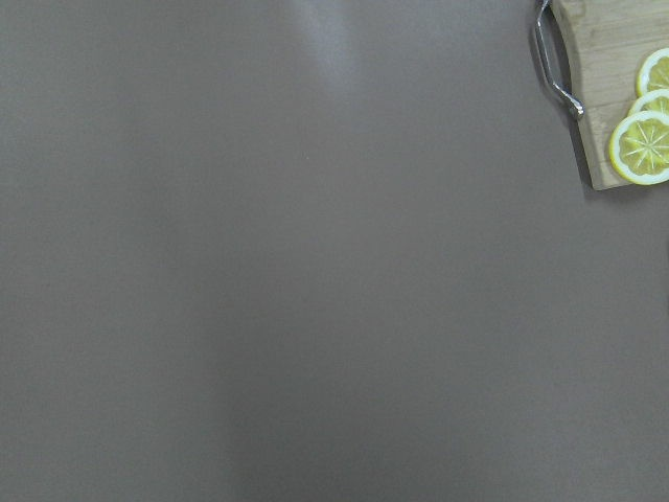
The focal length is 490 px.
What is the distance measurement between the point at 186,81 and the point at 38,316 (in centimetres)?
22.1

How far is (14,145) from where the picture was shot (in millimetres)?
389

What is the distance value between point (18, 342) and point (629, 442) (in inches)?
19.36

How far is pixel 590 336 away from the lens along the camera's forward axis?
392 mm

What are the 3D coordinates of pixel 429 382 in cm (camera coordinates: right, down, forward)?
(7.5, 10.2, 38.7)

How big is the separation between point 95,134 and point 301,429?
287 mm

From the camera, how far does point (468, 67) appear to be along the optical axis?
401 mm

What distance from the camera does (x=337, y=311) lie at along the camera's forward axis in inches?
15.28

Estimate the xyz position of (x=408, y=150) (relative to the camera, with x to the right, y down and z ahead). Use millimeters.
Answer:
(60, -85, 396)

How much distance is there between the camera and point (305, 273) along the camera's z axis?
1.277ft

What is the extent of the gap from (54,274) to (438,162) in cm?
31.9

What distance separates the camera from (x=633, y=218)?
39.7cm

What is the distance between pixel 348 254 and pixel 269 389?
0.124 meters

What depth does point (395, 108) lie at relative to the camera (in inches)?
15.67

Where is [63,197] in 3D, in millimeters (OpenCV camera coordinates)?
(-217, -45, 388)

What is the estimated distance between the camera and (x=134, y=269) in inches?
15.20

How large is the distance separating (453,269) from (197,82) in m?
0.257

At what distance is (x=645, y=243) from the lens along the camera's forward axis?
0.396 meters
